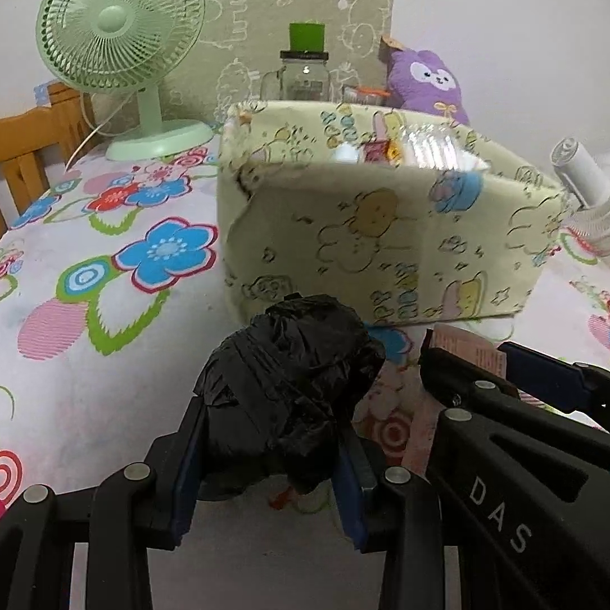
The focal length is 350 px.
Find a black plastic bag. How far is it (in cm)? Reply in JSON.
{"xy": [280, 385], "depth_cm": 9.6}
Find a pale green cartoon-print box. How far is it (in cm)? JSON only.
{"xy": [405, 246], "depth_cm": 14.8}
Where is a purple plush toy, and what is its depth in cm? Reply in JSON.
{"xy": [421, 84], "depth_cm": 43.0}
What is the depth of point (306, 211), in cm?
13.1
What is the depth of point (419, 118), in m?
0.234
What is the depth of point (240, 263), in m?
0.149
